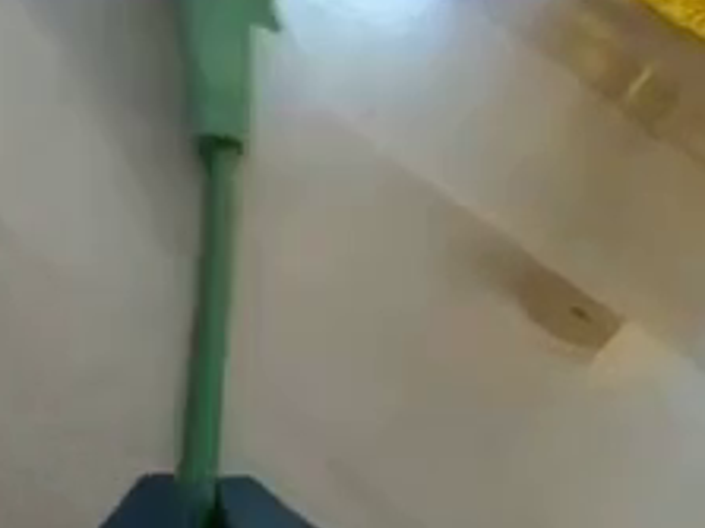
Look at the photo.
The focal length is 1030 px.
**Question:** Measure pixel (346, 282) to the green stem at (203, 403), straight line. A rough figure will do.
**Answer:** 1 in

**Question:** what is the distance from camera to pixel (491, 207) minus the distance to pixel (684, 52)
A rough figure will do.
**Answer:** -1 in

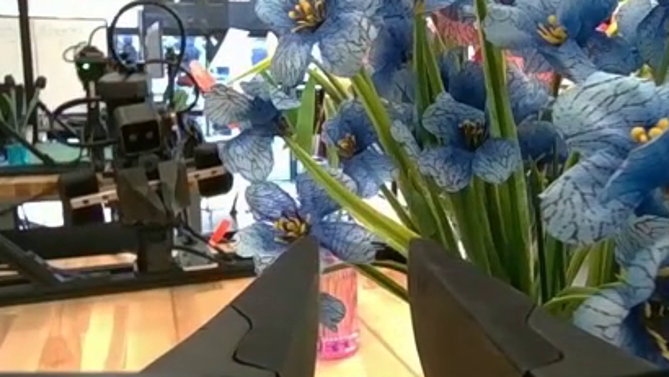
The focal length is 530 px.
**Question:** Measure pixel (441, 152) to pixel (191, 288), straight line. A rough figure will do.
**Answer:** 26 in

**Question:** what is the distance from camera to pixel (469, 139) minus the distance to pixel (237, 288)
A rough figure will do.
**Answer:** -24 in

